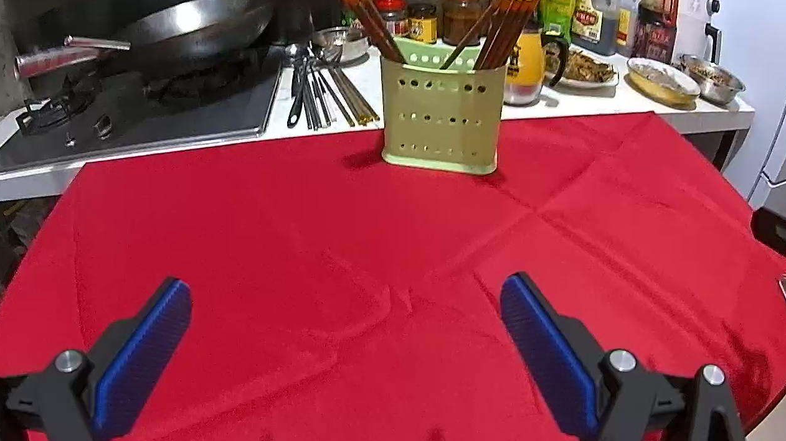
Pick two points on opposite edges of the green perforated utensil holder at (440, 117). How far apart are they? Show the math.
Physical span: about 13.1 cm
Edges: (383, 100), (501, 112)
Span in the image = sqrt((501 - 383)^2 + (112 - 100)^2) = 119 px
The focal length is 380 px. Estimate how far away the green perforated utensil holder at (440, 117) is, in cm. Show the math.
Distance from the camera = focal length * physical span / span in the image = 380 * 13.1 / 119 = 41.8 cm
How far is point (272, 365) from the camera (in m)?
0.265
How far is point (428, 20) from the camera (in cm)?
80.3
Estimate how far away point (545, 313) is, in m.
0.084
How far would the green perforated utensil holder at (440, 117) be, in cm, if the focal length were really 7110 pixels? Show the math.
Distance from the camera = focal length * physical span / span in the image = 7110 * 13.1 / 119 = 782.7 cm
